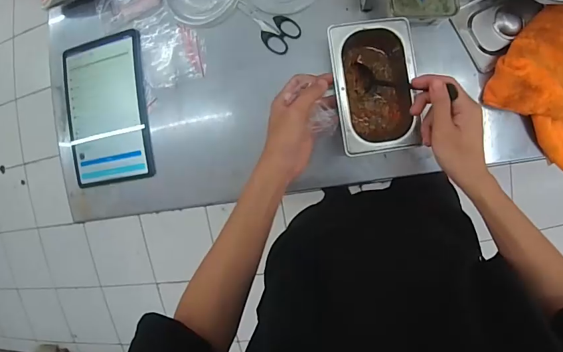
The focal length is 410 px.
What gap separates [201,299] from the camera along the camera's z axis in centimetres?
45.9

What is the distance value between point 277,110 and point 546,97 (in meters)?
0.41

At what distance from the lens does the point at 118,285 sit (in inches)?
66.94

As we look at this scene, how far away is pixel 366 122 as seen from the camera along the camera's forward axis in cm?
60.0

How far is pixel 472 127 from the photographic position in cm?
43.2

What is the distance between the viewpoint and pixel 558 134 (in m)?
0.56

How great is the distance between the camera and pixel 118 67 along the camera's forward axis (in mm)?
653

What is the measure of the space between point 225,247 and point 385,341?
99.3 centimetres

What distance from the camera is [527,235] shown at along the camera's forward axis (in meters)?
0.40

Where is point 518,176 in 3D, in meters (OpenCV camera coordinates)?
(0.930, 0.003, 1.417)

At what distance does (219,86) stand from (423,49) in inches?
13.28

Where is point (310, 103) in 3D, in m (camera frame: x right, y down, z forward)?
(0.034, -0.088, 0.489)

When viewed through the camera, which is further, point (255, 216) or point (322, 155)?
point (322, 155)

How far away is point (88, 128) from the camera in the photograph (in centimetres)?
68.1

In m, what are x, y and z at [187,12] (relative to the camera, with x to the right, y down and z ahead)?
(-0.162, -0.265, 0.621)

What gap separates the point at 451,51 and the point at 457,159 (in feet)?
0.88

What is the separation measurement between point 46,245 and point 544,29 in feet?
6.79

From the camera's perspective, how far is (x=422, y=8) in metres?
0.53

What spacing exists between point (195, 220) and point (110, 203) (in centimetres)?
92.2

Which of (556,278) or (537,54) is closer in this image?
(556,278)
